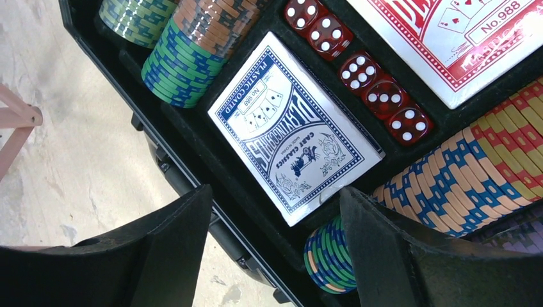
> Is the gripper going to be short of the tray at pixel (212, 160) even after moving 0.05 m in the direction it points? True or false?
False.
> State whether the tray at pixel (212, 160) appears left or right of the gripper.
left
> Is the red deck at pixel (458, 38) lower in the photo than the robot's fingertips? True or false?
False.
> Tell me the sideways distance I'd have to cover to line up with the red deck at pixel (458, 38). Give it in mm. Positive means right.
76
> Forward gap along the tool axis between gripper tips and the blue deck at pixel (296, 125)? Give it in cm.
3.4
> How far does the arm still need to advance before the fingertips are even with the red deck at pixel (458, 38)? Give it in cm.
2.9
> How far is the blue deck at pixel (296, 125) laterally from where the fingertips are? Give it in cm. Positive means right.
1.3
